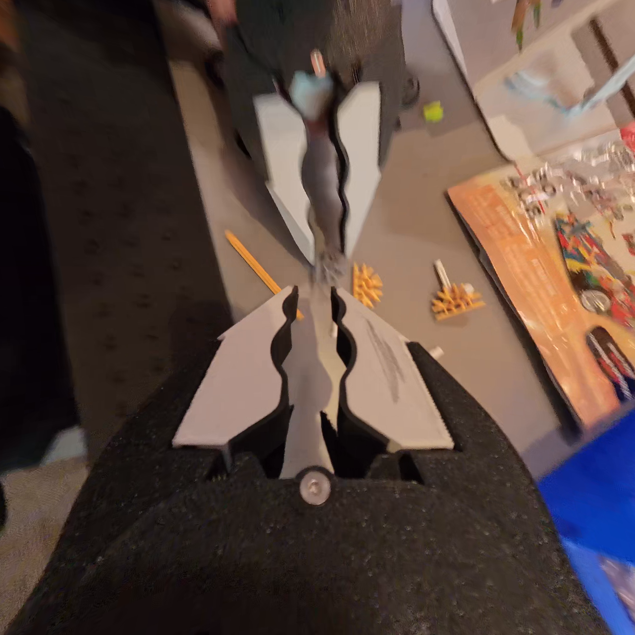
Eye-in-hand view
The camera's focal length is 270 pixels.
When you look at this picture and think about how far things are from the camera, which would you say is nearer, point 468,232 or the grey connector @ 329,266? grey connector @ 329,266
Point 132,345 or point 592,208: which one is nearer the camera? point 132,345
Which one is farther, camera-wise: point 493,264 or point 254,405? point 493,264
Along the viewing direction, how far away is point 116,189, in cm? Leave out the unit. 18.3
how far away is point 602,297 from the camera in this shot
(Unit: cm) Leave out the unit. 25.3
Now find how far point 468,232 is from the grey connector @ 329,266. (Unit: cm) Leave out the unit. 14.4
